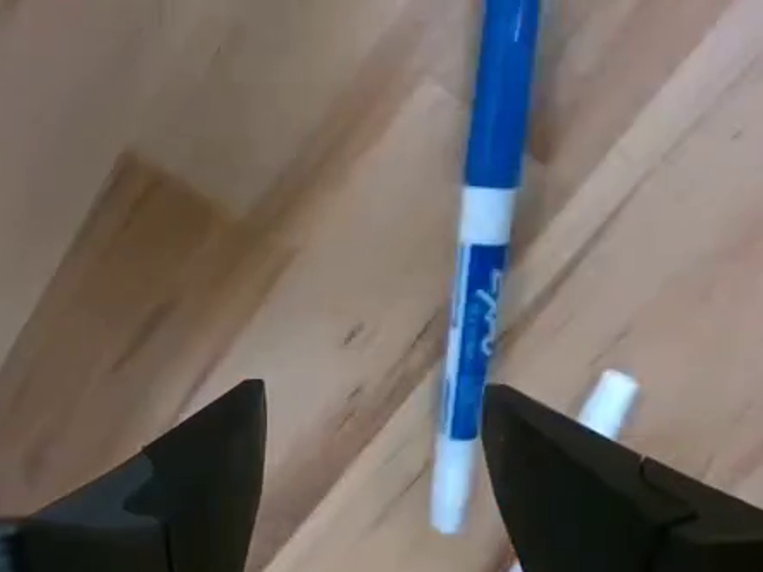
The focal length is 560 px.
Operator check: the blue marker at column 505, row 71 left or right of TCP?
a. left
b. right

b

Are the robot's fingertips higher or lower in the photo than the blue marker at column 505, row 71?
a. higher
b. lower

b

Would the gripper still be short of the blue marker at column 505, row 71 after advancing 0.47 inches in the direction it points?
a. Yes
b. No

a

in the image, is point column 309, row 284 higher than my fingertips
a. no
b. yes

b

